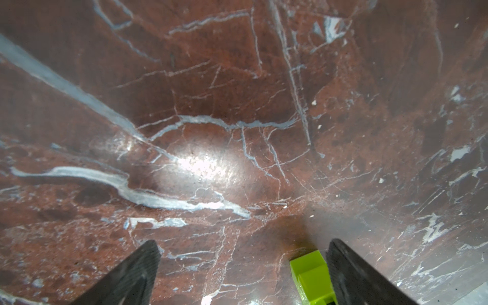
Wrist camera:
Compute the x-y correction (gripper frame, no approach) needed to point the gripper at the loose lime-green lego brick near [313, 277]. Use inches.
right by 2.5 inches, down by 3.0 inches

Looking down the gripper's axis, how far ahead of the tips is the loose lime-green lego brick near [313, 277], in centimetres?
2.9 centimetres

